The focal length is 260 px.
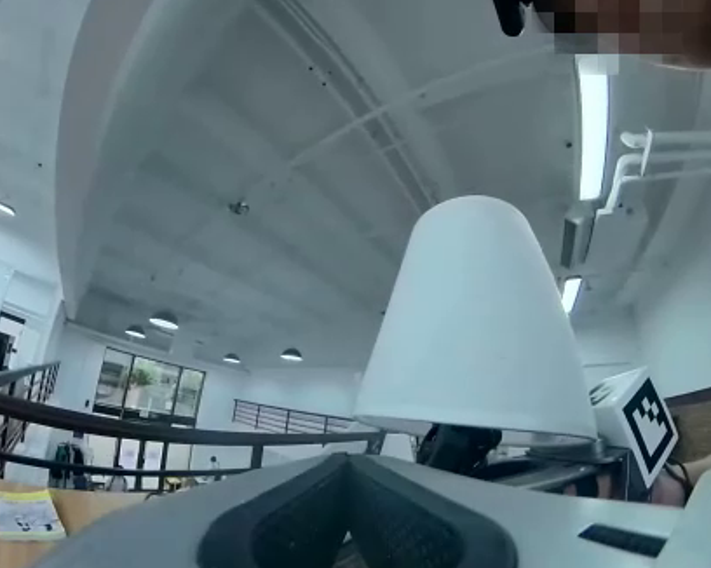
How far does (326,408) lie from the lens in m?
6.521

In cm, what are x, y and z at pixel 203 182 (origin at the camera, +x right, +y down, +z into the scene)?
(-206.2, -146.1, 327.0)

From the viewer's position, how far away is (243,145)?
2814 millimetres

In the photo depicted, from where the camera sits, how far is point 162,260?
4743 millimetres

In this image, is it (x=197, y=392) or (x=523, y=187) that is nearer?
(x=523, y=187)

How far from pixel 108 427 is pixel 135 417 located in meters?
7.934

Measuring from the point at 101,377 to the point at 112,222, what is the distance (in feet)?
16.432

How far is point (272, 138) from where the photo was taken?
2.756m

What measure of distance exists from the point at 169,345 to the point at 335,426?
17.874 ft

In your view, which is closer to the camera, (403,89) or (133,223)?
(403,89)

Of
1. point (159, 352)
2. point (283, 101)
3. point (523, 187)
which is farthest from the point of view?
point (159, 352)

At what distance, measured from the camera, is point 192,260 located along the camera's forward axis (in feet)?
15.678

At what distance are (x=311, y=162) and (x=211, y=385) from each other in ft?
23.682

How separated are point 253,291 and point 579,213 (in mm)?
5892

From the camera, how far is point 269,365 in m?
7.444

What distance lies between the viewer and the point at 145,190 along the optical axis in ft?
10.753

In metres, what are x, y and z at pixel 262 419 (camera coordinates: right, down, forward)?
(-2.759, 3.929, 6.792)

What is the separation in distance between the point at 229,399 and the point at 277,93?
26.164 ft

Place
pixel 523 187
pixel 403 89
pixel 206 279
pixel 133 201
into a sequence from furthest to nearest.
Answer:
pixel 206 279
pixel 133 201
pixel 523 187
pixel 403 89

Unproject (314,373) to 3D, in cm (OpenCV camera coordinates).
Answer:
(-115.1, 250.7, 700.3)

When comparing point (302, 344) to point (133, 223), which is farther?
point (302, 344)

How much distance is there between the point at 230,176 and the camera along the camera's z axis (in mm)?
3219

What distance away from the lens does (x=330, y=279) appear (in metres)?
5.314
